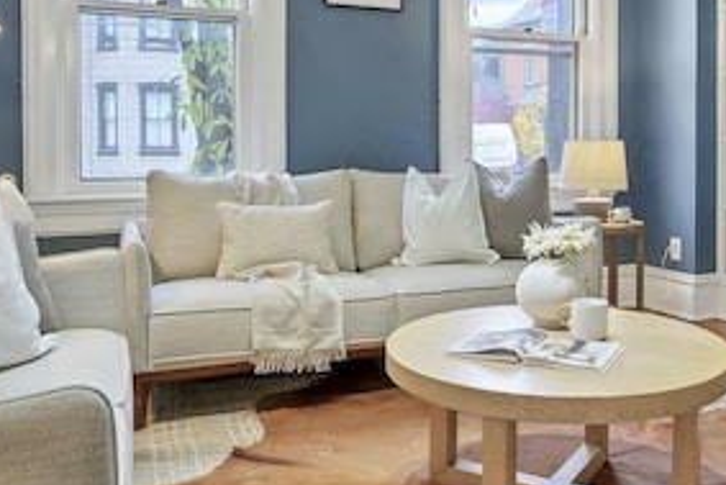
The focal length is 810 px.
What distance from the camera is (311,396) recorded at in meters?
3.26

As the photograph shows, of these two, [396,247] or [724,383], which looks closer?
[724,383]

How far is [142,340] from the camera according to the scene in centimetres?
281

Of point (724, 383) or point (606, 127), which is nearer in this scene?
point (724, 383)

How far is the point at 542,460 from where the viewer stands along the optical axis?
253 cm

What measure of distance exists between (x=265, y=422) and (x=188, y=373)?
1.03 ft

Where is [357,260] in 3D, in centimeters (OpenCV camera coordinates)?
(0, 7, 364)

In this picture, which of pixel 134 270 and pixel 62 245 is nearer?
pixel 134 270

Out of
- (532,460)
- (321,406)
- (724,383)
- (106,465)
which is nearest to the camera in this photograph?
(106,465)

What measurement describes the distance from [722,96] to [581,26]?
36.1 inches

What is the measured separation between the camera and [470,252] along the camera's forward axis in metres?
3.54

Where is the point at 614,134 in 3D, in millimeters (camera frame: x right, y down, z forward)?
(1479, -630, 4540)

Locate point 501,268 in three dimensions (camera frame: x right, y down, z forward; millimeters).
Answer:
(600, 105, 3420)

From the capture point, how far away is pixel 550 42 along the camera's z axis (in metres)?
4.42

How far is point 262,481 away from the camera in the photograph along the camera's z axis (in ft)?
8.19

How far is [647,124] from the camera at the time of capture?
451 centimetres

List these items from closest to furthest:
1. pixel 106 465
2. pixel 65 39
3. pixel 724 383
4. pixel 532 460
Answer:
1. pixel 106 465
2. pixel 724 383
3. pixel 532 460
4. pixel 65 39

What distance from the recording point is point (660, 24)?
14.2 ft

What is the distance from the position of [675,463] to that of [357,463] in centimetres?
101

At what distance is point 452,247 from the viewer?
11.6 ft

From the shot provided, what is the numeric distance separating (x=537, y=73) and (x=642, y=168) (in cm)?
85

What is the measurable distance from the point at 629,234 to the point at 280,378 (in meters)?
2.01

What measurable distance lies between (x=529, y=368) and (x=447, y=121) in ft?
8.08
